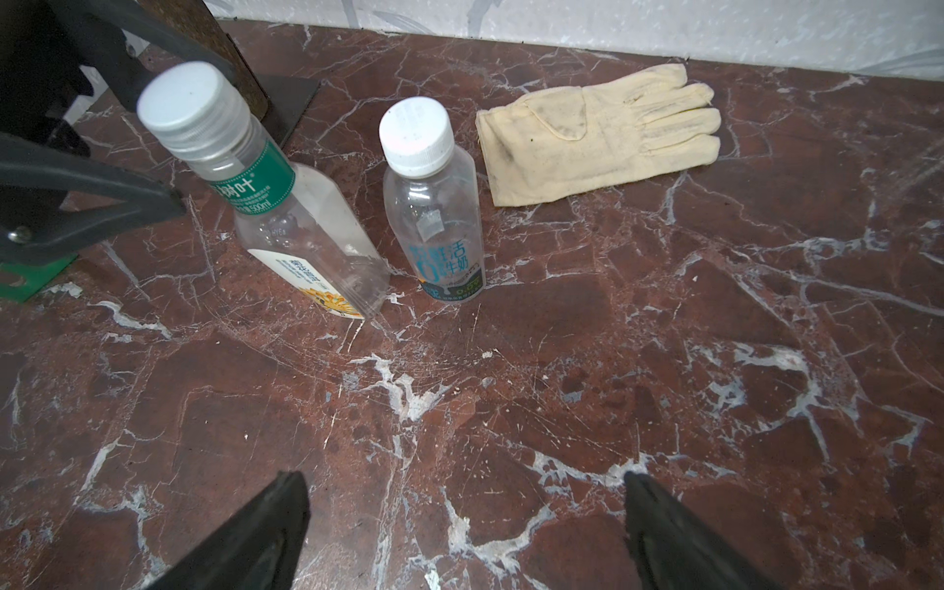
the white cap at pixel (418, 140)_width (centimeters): 3.8
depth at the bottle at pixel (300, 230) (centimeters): 20.8
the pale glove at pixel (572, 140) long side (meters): 0.239
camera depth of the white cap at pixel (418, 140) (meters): 0.176
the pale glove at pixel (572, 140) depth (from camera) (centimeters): 36.6
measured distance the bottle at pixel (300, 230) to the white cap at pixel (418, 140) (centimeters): 9.3
